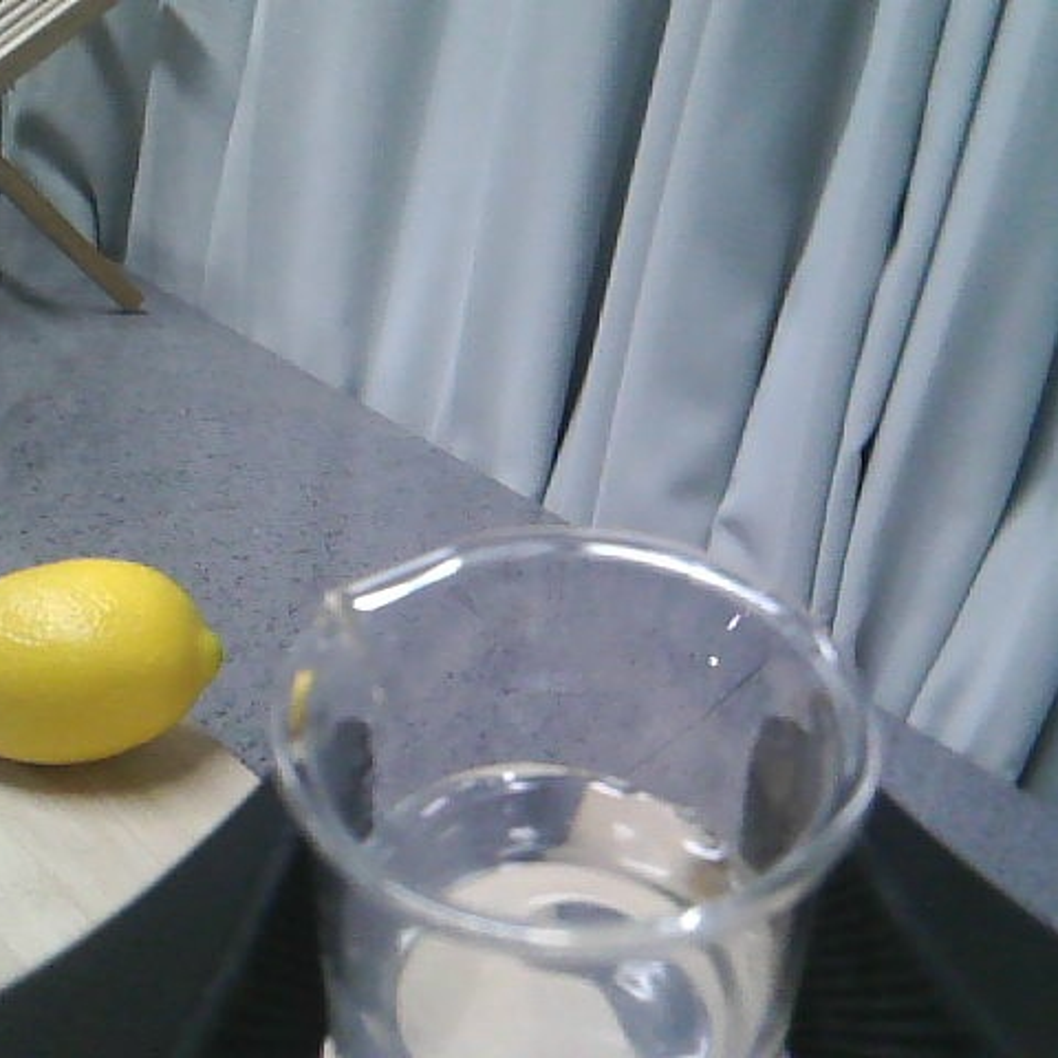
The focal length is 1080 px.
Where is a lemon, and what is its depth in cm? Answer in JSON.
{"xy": [67, 662], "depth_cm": 32.9}
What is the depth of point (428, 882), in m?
0.111
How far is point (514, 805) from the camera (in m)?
0.116
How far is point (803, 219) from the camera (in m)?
0.610
